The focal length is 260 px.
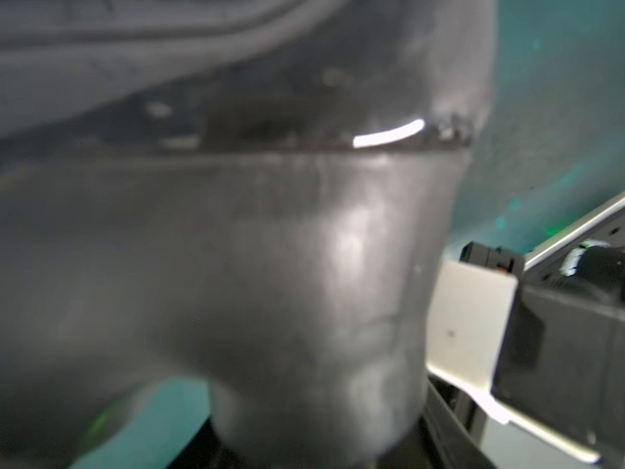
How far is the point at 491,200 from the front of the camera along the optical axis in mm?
301

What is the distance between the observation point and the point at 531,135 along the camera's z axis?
288 millimetres

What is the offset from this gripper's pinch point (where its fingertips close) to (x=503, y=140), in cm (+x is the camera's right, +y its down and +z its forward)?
(21.6, -15.1, 19.1)

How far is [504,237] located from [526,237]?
1.23 inches

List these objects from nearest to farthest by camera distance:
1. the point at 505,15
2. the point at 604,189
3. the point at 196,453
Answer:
1. the point at 196,453
2. the point at 505,15
3. the point at 604,189

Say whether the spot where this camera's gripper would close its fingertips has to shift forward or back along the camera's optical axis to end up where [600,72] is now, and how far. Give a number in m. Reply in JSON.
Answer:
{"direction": "forward", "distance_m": 0.183}

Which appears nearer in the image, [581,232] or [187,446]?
[187,446]

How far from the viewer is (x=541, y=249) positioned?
31.6 cm

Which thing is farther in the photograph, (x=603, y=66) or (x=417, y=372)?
(x=603, y=66)

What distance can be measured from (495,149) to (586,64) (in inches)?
5.40

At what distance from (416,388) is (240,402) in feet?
0.16

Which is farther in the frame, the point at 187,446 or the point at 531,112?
the point at 531,112

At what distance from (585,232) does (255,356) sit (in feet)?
1.46

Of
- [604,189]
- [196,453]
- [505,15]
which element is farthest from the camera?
[604,189]

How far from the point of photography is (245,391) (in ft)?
0.22

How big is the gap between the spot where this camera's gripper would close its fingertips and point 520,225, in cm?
33.8

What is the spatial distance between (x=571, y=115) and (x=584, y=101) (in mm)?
21

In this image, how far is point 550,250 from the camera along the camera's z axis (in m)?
0.32

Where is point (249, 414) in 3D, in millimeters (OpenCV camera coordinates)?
(-15, 41, 65)

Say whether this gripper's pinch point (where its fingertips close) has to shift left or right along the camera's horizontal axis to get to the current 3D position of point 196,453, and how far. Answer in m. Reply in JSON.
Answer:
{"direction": "left", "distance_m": 0.033}

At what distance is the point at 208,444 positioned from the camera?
0.06m

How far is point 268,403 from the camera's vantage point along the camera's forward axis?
6.5cm

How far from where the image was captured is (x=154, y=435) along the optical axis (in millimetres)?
329

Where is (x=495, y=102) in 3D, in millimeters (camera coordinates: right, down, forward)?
(206, -138, 277)

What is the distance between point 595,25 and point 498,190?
199 millimetres

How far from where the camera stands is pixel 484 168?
0.960 ft

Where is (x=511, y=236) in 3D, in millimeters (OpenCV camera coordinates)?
(251, 2, 312)
